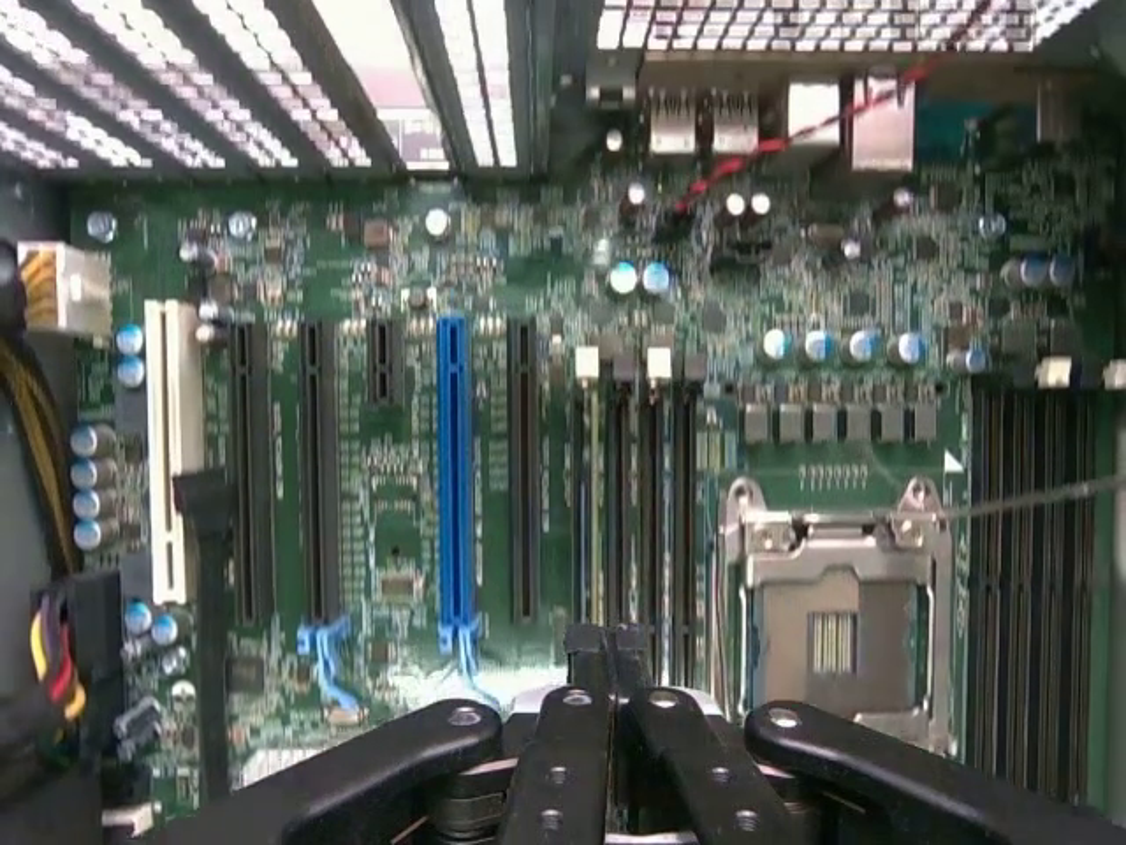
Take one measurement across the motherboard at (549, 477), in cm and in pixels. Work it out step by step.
Actual size ≈ 27.1 cm
Opposite edges: (83, 506), (972, 452)
Size in pixels = √((972 − 83)² + (506 − 452)²) = 891 px
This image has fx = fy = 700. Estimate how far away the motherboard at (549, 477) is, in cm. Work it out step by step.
Depth = focal length × actual size / size in pixels = 700 × 27.1 / 891 = 21.3 cm
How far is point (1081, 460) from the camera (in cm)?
21.5
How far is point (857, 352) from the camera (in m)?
0.206
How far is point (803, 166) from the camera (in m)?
0.202
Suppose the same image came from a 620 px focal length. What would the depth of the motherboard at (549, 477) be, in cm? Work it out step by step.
Depth = focal length × actual size / size in pixels = 620 × 27.1 / 891 = 18.9 cm
